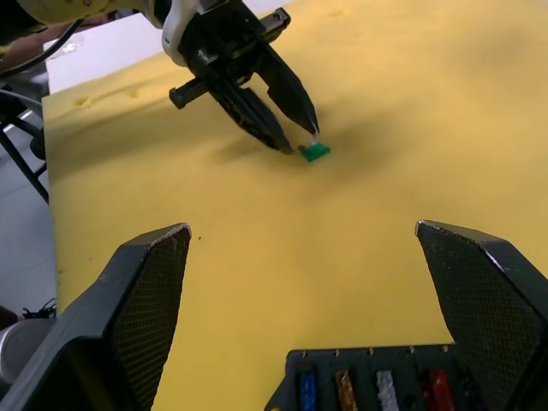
> depth check: the fuse box seen at column 368, row 386 beyond the spot at column 141, row 395? (Y/N)
Y.
> The spot at column 242, row 206 farther than the spot at column 162, row 294 by?
14.7 cm.
> how far away is the spot at column 134, row 306 from the camera in this shot
6.4 cm.
> i need the depth for the spot at column 64, row 171
27.7 cm.
> What distance is there between the fuse box seen at column 368, row 386 and the spot at column 134, row 306?
10.6 cm.
> Please estimate how far the spot at column 242, row 206 lies from the spot at column 491, row 398.
17.3 cm.
